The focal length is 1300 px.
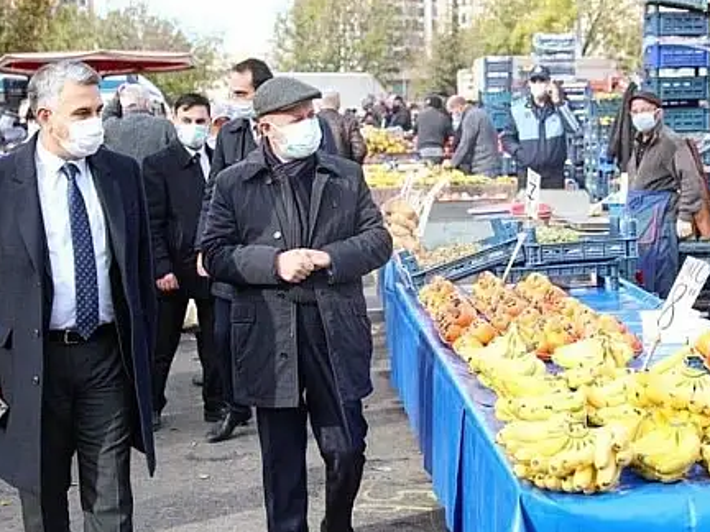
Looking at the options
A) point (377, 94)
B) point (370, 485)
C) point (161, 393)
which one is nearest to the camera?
point (370, 485)

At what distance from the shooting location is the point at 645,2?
1275cm

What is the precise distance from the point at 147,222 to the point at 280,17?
75152 mm

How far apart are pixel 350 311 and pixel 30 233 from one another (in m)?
1.25

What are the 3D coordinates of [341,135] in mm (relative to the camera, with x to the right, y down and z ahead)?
(-143, -1343, 13381)

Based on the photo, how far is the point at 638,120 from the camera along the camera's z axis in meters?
9.47

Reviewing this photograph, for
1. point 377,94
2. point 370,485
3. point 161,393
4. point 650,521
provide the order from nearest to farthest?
point 650,521 < point 370,485 < point 161,393 < point 377,94

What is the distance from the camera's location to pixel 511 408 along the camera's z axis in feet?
12.4

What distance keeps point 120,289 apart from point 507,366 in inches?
51.7

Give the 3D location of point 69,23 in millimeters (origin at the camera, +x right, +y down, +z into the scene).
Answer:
(-11295, -9610, 51964)

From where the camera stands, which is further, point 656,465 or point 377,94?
point 377,94

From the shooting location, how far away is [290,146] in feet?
15.9

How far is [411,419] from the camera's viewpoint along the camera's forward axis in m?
6.73

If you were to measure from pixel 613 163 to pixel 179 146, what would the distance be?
29.9 ft

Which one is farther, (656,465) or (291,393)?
(291,393)

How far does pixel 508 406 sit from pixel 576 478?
603 mm

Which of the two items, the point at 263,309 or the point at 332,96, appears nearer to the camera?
the point at 263,309

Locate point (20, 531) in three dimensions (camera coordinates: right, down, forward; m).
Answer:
(-1.52, 1.21, 5.98)

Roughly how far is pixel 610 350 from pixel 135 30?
190 feet

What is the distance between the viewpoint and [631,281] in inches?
290

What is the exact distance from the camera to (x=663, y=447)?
3298 millimetres

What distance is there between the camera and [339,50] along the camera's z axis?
251ft

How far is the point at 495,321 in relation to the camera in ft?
17.9
